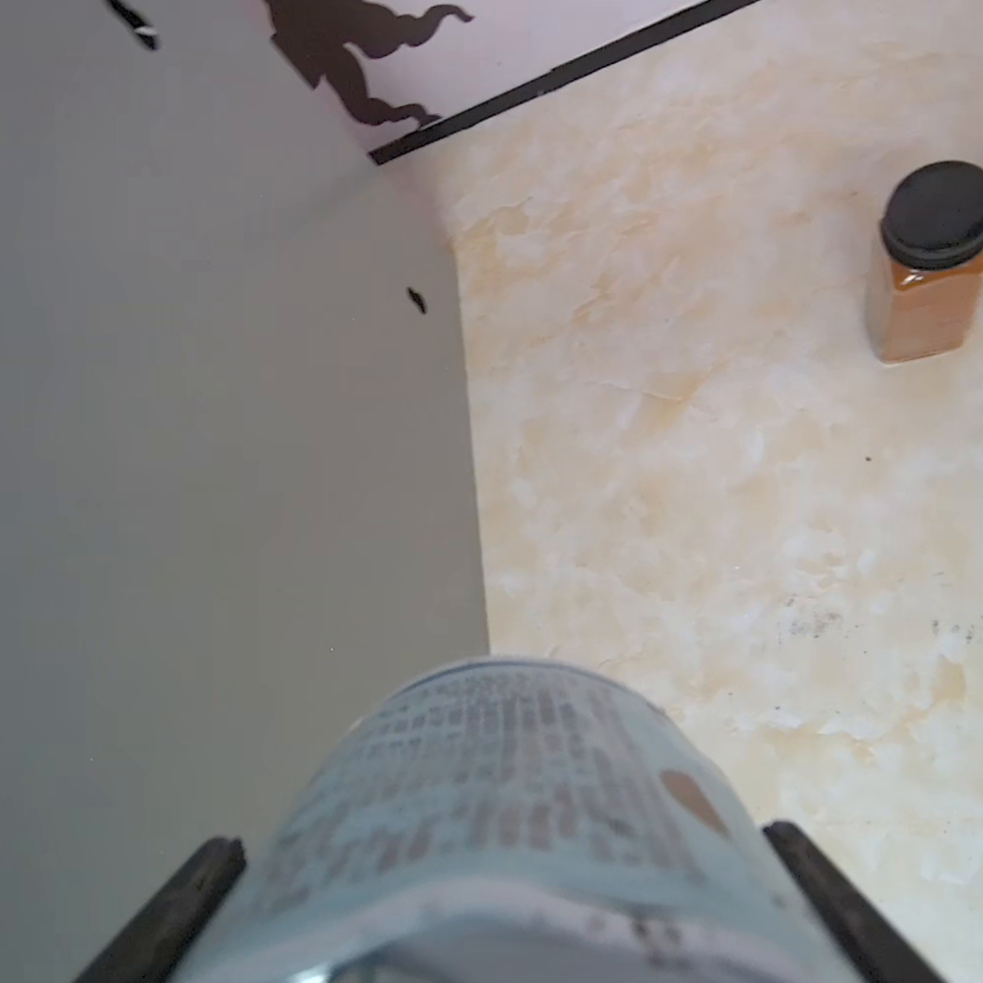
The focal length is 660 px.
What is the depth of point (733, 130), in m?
0.46
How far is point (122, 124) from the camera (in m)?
0.25
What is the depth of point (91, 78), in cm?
24.4
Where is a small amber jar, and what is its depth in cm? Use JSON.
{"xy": [931, 272], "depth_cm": 29.6}
